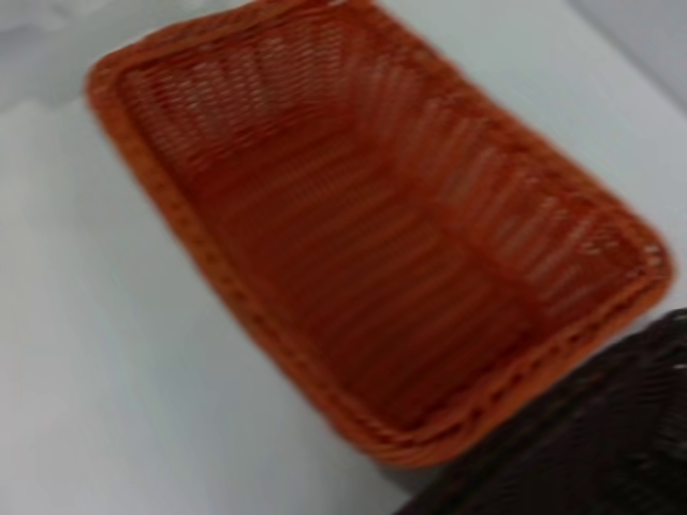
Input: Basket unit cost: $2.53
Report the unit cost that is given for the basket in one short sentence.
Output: The basket's unit cost is $2.53.
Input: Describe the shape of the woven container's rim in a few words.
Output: Rectangular with rounded corners
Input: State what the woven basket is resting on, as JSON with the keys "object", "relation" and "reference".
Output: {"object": "woven basket", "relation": "on", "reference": "white surface"}
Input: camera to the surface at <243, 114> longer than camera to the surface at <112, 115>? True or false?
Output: true
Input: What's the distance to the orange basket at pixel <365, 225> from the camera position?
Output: approx. 43.5 cm
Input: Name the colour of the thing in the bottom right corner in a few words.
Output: Very dark brown or black
